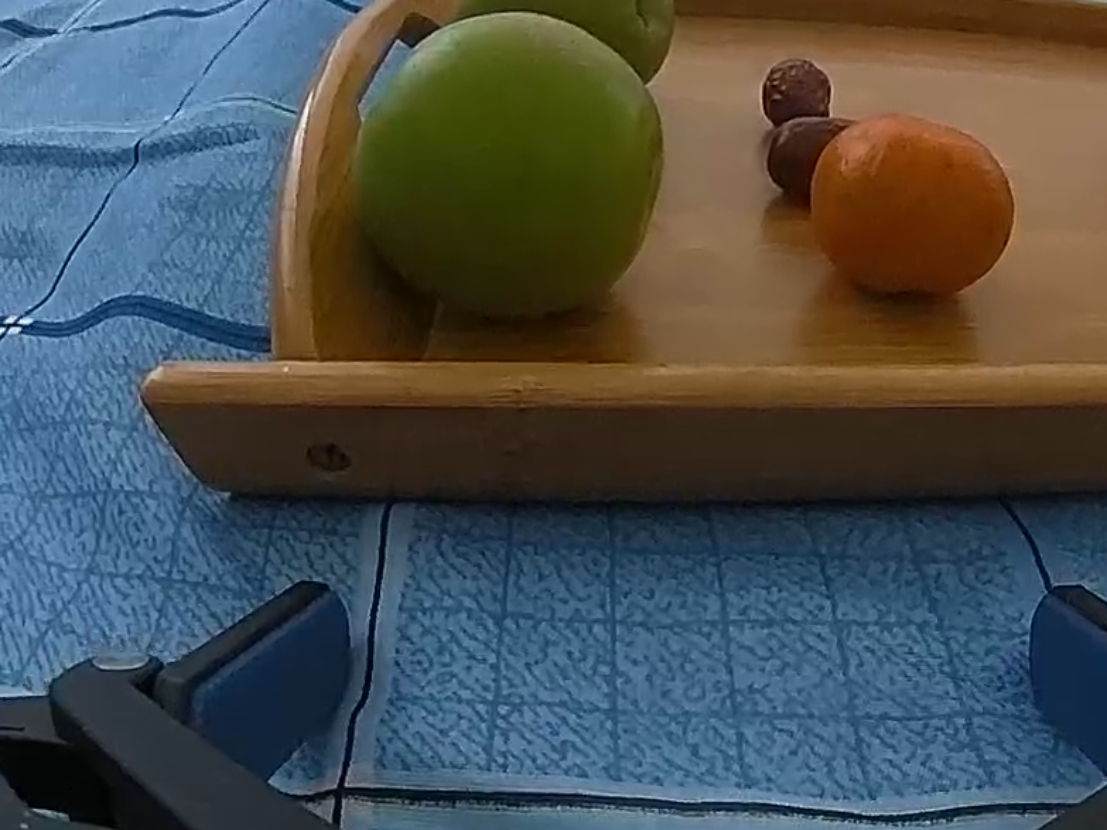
Can you confirm whether the orange seen at (909, 201) is wider than 86mm?
1: Yes 2: No
2: No
To bring the wooden tray seen at (728, 373) to the orange seen at (909, 201), is the motion to the right or to the left in the image?
1: right 2: left
1: right
Regarding the picture, is the orange seen at (909, 201) down or up from the wooden tray seen at (728, 373)?
1: up 2: down
1: up
